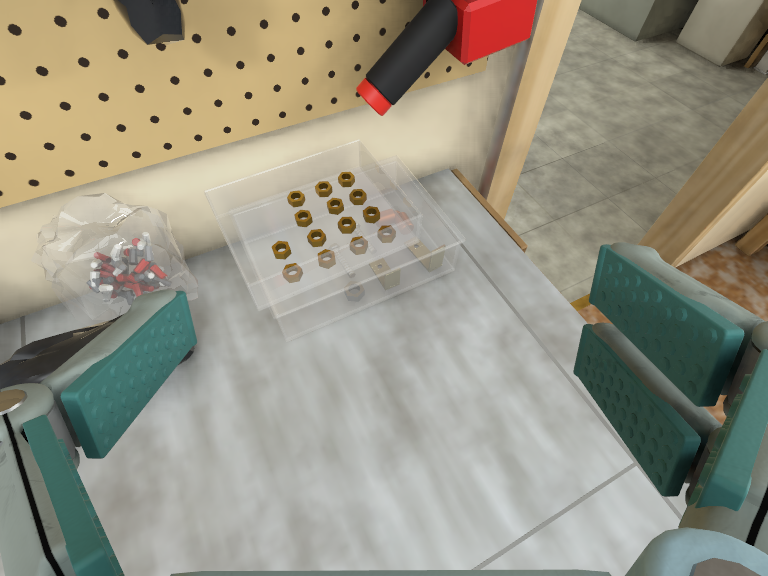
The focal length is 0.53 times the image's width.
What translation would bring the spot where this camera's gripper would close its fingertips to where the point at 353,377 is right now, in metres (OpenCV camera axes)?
(-0.030, 0.077, 0.273)

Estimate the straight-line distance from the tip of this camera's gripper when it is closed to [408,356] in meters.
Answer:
0.293

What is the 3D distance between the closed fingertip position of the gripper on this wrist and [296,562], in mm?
282

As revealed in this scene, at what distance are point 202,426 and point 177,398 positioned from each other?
3.9 cm

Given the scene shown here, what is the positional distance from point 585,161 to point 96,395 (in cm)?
231.0

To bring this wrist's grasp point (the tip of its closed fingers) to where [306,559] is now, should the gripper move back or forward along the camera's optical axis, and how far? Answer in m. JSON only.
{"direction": "forward", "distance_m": 0.190}

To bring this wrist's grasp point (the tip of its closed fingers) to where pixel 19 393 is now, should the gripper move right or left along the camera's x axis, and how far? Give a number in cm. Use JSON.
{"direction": "left", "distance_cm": 7.2}

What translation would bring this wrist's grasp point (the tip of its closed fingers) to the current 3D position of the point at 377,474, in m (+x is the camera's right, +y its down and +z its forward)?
(-0.007, 0.149, 0.224)

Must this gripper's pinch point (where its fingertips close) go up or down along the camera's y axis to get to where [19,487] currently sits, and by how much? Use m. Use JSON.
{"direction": "down", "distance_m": 0.023}

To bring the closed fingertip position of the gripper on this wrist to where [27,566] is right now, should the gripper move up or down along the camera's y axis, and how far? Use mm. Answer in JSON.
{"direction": "down", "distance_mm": 29}

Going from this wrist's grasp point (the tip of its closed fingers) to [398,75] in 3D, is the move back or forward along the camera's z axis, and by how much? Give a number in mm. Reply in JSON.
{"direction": "forward", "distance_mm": 211}

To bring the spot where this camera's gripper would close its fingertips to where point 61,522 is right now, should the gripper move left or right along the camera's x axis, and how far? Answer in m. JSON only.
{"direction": "left", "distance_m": 0.046}

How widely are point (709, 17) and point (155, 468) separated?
137.91 inches

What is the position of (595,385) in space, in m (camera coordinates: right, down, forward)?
(0.062, 0.028, 0.123)

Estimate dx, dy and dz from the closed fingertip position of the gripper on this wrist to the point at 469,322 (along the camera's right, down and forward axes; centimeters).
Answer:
(8.8, 2.8, 30.9)

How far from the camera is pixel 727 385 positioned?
0.086 m

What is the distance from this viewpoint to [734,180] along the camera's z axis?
1.276m

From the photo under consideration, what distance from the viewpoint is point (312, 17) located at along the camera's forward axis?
0.333m

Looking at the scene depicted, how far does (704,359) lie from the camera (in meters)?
0.082

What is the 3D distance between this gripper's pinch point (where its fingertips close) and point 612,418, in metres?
0.069
